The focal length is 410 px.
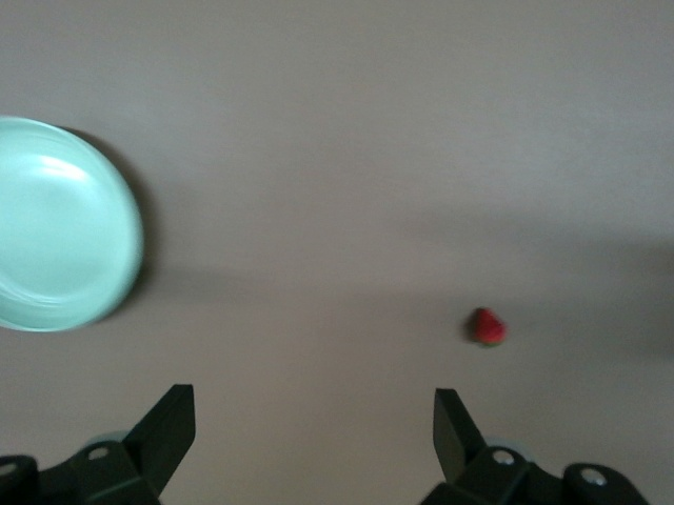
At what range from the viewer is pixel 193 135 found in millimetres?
382

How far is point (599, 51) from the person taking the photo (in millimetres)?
378

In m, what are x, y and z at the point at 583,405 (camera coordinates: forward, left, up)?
(0.450, -0.271, -0.165)

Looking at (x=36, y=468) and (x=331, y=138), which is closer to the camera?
(x=36, y=468)

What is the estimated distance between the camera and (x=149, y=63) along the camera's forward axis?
36.9 cm

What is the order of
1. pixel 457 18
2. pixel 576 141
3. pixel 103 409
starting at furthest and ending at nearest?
pixel 103 409 > pixel 576 141 > pixel 457 18

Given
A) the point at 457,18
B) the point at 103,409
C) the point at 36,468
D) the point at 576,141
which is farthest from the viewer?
the point at 103,409

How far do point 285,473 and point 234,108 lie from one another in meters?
0.39

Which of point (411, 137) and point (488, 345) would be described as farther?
point (488, 345)

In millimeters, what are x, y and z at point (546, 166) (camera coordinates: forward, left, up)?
(397, -202, 89)

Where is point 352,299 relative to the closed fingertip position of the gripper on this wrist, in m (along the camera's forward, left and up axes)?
(0.254, -0.023, 0.019)

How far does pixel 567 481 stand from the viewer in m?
0.10

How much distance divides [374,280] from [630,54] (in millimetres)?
321

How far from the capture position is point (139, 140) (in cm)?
38.2

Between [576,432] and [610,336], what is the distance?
11.8cm

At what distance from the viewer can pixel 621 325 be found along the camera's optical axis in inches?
17.04

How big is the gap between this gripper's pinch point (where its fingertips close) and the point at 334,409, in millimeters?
297

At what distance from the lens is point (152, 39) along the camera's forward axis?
365 mm

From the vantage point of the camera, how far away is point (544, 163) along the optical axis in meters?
0.40

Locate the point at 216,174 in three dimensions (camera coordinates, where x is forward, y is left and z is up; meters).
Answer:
(0.390, 0.119, 0.080)

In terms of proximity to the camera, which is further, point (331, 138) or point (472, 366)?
point (472, 366)

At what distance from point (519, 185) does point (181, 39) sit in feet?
1.14

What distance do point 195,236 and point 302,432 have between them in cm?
24.1

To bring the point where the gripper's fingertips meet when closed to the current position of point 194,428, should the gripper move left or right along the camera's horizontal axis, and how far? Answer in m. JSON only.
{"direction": "left", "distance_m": 0.043}

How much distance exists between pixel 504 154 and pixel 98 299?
0.42 m

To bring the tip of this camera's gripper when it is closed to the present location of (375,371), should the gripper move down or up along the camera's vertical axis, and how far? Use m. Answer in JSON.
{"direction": "down", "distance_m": 0.060}

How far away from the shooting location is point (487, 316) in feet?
1.36
